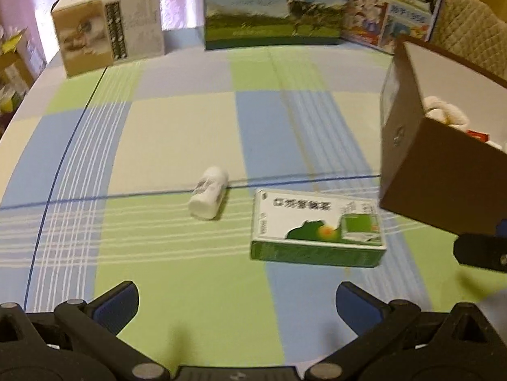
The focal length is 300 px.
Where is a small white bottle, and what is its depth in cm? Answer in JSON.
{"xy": [208, 191], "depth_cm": 27.0}
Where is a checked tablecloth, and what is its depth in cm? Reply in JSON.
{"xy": [173, 125], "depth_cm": 36.0}
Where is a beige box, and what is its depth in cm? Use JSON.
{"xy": [109, 26], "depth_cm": 39.4}
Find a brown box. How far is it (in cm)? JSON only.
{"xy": [462, 178], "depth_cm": 22.2}
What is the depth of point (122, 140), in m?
0.344
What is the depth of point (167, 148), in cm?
33.6
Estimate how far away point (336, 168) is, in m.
0.326
